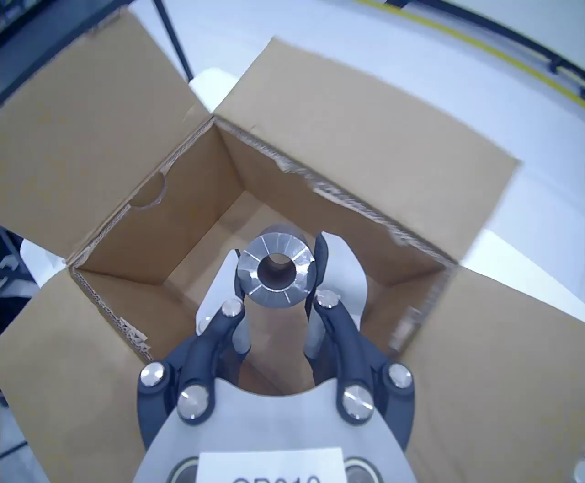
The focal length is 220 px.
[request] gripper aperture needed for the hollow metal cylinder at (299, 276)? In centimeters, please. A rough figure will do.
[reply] ~4 cm
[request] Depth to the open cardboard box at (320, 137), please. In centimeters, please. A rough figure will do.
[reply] ~23 cm
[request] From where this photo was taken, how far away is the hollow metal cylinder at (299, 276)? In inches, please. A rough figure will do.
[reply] ~4 in
